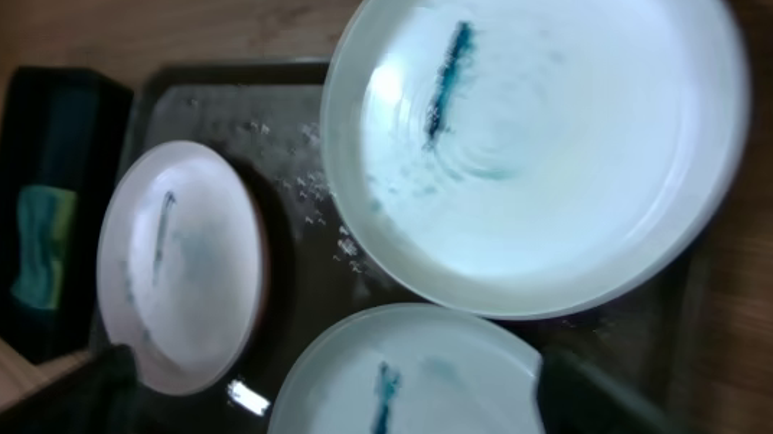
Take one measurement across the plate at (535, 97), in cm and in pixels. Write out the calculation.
Physical size ≈ 18.6 cm
Edge pixels: (322, 128), (746, 128)
Size in the image = 746 - 322 = 424 px
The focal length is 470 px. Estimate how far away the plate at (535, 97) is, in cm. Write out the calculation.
Depth = focal length × physical size / size in the image = 470 × 18.6 / 424 = 20.6 cm
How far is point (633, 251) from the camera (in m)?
0.19
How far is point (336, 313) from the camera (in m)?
0.28
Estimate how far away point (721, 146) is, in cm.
16.8
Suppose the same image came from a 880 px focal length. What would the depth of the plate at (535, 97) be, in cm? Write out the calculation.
Depth = focal length × physical size / size in the image = 880 × 18.6 / 424 = 38.6 cm
